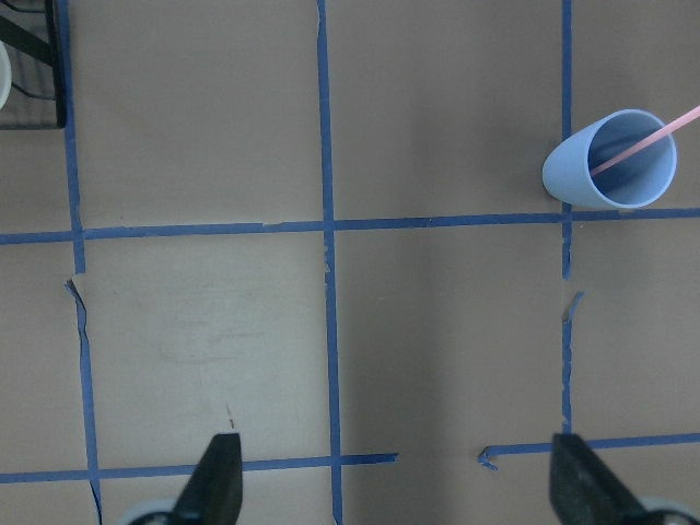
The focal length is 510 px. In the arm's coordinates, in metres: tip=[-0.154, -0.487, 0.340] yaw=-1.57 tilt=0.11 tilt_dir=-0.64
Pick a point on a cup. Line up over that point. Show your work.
Cup: pixel (630, 185)
Spot straight below the gripper: (345, 314)
Gap right in the image ≈ 0.254 m
Gap up in the image ≈ 0.118 m
Image right, in the arm's axes = (cos(yaw), sin(yaw)) = (cos(-1.57), sin(-1.57)) = (0.001, -1.000)
Image up, in the arm's axes = (-sin(yaw), cos(yaw)) = (1.000, 0.001)
Move = gap right · image right + gap up · image up = 0.254 · (0.001, -1.000) + 0.118 · (1.000, 0.001) = (0.118, -0.254) m
Target = tip + move = (-0.154, -0.487) + (0.118, -0.254) = (-0.036, -0.741) m
Length of the move = √(0.118² + (-0.254)²) = 0.280 m
Lined up before the move (within 0.02 m)? 0.280 ≥ 0.02, so no
